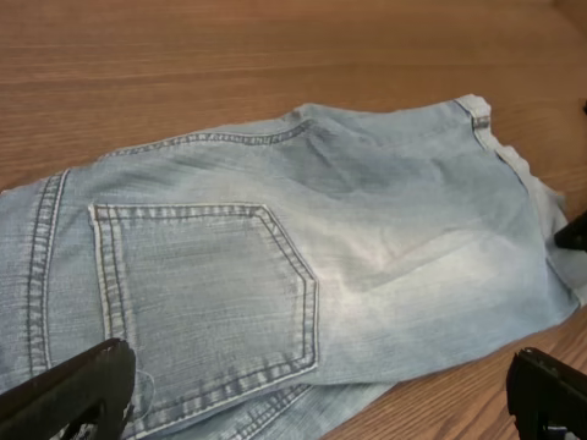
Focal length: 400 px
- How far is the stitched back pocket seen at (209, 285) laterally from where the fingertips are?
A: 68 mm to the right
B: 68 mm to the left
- B
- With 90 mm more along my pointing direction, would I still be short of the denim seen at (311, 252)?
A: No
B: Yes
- B
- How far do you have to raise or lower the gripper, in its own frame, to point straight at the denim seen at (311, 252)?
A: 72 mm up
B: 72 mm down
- B
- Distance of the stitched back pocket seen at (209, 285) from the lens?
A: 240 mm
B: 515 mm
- A
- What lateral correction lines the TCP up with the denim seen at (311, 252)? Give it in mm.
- 9 mm to the left.
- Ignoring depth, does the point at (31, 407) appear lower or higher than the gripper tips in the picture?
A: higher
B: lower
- B
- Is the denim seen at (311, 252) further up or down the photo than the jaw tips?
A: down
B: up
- B
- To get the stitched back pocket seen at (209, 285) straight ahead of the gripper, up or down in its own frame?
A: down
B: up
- A
